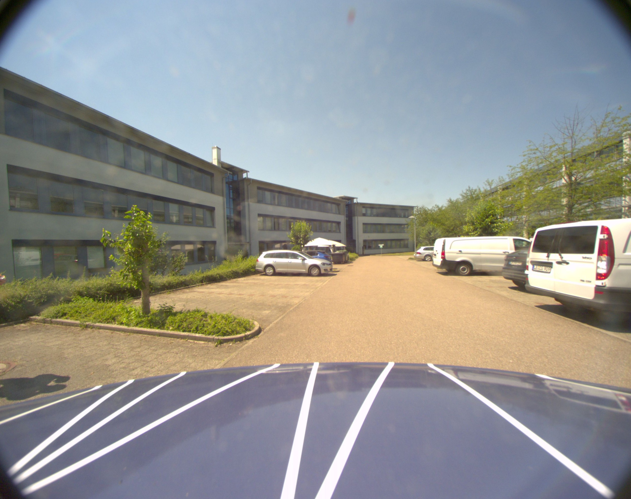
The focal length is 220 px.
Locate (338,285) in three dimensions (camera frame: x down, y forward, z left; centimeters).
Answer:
(149, 979, -96)

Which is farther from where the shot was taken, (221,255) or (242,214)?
(242,214)

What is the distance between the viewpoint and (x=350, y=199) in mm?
42326

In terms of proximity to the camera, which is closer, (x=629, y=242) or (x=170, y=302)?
(x=629, y=242)

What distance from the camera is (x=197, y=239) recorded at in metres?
19.1

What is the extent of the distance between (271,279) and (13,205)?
1167cm

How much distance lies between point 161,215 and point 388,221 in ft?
129

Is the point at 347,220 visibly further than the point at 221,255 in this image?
Yes

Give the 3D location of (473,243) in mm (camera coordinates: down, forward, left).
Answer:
(-392, 10464, -7421)

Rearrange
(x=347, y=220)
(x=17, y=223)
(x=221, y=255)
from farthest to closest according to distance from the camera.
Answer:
(x=347, y=220), (x=221, y=255), (x=17, y=223)

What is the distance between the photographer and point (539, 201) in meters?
15.2

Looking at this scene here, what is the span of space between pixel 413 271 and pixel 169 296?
42.2ft

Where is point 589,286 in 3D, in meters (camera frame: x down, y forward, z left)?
(0.58, 3.72, -4.59)

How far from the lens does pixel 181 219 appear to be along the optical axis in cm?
1773

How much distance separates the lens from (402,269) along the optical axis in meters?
15.6

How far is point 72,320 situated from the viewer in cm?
466

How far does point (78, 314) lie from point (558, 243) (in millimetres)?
10216

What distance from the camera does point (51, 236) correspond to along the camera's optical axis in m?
10.7

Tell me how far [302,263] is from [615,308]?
10369mm

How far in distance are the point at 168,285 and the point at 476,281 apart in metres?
12.6

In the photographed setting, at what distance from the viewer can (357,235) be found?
1660 inches

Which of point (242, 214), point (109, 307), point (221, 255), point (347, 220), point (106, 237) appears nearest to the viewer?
point (109, 307)

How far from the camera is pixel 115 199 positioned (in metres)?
13.5
